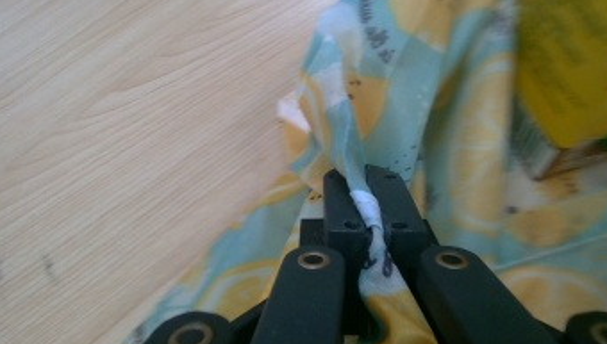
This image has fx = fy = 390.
How far back from the lens is pixel (38,75)?
=> roughly 0.220 m
What's the distance from my viewpoint to pixel (334,88)?
=> roughly 0.106 m
What's the z-distance of the yellow box from the camera?
=> roughly 0.086 m
The cloth located at (361,205) is how far from the camera?
=> roughly 0.088 m
